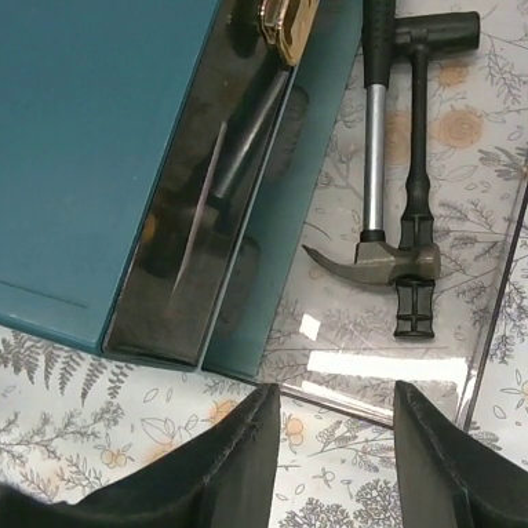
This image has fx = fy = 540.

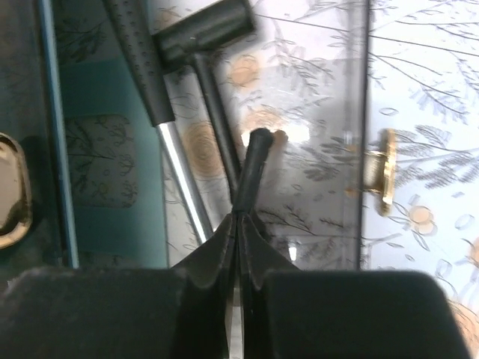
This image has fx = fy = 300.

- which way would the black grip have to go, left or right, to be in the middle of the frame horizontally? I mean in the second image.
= right
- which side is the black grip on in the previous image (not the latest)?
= right
